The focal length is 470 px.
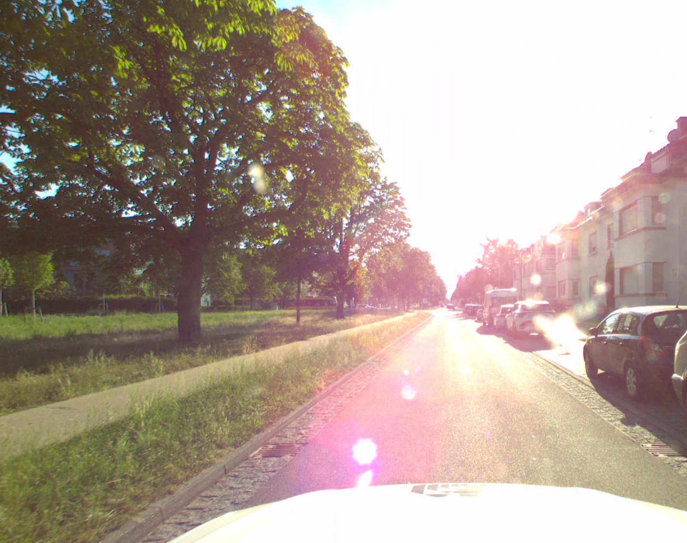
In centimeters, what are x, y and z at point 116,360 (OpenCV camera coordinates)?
(-480, 198, 1163)

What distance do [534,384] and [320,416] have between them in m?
4.18

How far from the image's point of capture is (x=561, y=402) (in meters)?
6.68

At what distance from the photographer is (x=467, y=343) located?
1784cm

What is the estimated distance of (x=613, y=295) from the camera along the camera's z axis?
24.5 metres

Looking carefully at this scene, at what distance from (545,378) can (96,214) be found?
1164 cm

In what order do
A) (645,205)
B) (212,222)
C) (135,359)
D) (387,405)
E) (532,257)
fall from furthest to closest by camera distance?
(532,257)
(645,205)
(212,222)
(135,359)
(387,405)

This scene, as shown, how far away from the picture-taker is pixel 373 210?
112 feet

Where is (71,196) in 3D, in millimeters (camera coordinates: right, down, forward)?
(-8377, -2304, 17638)

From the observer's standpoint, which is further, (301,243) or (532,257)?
(532,257)

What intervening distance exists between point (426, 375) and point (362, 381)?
4.51 ft

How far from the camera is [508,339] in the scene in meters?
19.0

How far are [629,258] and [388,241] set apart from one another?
1720cm

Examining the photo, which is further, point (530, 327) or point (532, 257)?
point (532, 257)

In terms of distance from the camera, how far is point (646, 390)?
6435 mm

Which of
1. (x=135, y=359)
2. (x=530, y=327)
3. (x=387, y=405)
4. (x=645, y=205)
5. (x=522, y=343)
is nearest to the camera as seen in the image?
(x=387, y=405)

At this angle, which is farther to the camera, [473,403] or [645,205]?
[645,205]

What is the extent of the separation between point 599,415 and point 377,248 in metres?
27.0

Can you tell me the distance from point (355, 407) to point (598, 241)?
28.3 metres

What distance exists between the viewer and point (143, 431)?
5788mm

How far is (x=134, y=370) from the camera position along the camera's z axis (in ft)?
34.9

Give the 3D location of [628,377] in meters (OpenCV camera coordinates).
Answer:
(4.64, 1.69, 6.83)

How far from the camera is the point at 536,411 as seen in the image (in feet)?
20.6
